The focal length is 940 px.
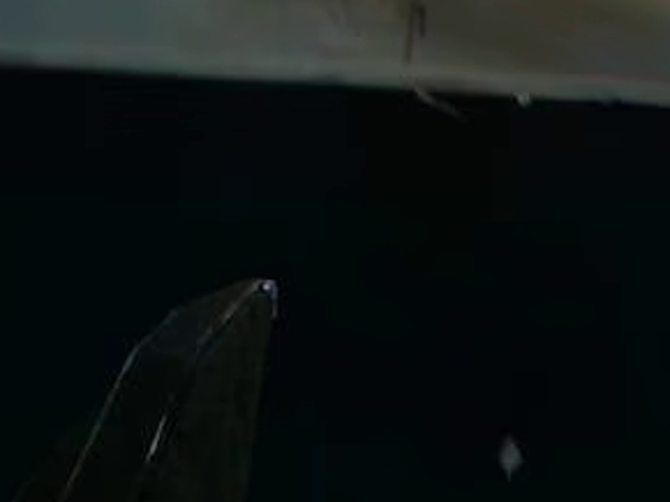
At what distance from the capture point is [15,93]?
97.2 centimetres

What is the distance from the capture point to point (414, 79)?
37.74 inches

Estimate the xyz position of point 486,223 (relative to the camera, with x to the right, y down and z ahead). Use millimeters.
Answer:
(142, -26, 877)

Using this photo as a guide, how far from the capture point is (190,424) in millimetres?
87

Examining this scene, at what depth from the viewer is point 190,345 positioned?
0.09 meters

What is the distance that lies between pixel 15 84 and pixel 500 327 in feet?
1.75

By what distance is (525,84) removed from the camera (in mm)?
947

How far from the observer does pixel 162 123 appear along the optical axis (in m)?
0.94

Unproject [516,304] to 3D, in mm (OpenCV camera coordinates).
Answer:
(163, 48, 841)

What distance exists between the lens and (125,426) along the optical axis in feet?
0.27

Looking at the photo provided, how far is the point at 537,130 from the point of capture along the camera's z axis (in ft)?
3.02

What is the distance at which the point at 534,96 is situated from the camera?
3.083 ft

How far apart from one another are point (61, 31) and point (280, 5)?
0.734 ft

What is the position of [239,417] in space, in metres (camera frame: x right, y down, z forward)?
(-0.009, 0.017, 0.099)
